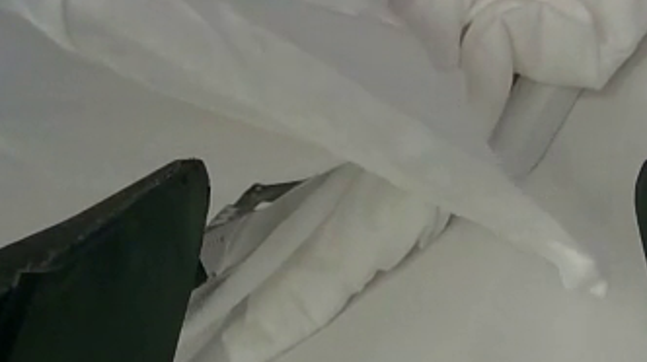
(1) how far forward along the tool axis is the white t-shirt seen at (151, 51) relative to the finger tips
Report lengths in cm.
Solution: 5.9 cm
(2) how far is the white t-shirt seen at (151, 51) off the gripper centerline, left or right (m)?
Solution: Left: 0.074 m
